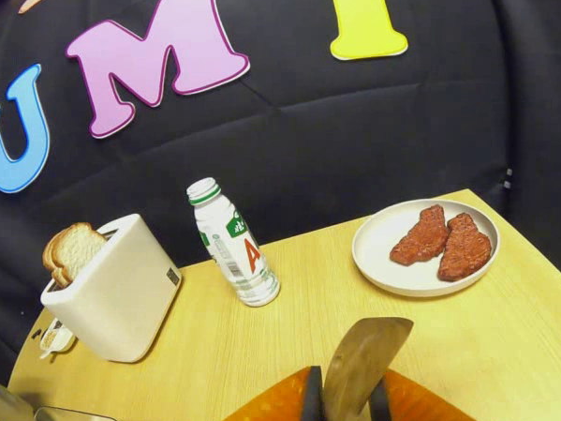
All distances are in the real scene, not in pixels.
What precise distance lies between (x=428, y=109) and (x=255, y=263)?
0.490m

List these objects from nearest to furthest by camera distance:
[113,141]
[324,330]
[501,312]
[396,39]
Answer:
[501,312] → [324,330] → [396,39] → [113,141]

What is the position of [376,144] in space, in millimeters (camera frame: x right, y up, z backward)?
(189, 154, -574)

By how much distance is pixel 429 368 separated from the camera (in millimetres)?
207

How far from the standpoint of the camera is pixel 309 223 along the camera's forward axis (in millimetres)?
645

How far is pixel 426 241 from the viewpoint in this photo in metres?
0.352

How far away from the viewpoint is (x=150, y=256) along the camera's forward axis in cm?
45.6

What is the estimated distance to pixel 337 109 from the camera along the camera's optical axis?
0.543 metres

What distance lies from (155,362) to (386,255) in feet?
1.206

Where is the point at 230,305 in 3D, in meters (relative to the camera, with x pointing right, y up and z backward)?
(-0.077, -0.152, -0.414)

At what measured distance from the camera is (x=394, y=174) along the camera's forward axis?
60.3cm

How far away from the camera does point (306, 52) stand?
49.5cm

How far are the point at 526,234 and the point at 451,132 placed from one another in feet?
1.214

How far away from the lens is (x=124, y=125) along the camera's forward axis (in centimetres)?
53.3

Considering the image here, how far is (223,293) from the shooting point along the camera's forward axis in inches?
17.69

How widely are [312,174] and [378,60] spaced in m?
0.297

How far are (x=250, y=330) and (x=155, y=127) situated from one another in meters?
0.455

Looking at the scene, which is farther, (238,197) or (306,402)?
(238,197)

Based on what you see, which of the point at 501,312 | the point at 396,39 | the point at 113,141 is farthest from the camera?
the point at 113,141

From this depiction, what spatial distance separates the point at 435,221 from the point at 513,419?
311 mm

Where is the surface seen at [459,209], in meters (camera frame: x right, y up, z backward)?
(0.253, 0.006, -0.374)

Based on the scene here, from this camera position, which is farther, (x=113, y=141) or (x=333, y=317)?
(x=113, y=141)

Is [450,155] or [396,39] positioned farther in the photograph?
[450,155]
